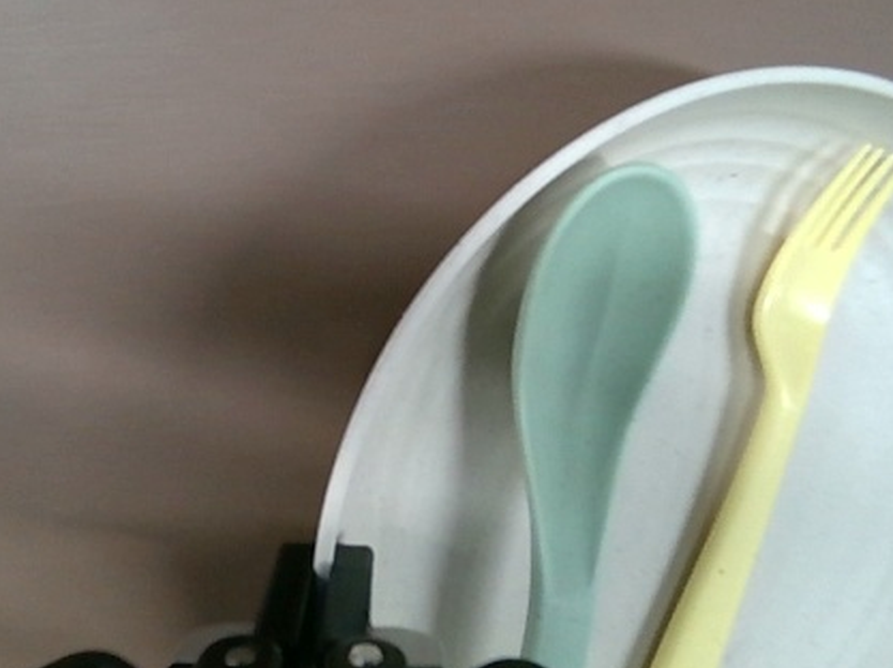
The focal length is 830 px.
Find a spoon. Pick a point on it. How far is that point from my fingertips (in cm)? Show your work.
Where the fingertips would meet: at (322, 627), depth: about 16.4 cm
Spoon: at (604, 298), depth: about 16.4 cm
Ahead = object depth - fingertip depth = 16.4 - 16.4 = 0.0 cm
Right of the fingertips: about 5.6 cm
Down from the fingertips: about -6.5 cm
Distance = sqrt(ahead^2 + right^2 + down^2) = sqrt(0.0^2 + 5.6^2 + (-6.5)^2) = 8.6 cm
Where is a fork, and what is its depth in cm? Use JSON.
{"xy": [808, 270], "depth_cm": 18.2}
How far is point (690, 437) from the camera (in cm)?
19.1
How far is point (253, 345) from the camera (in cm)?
18.0
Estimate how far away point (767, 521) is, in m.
0.20
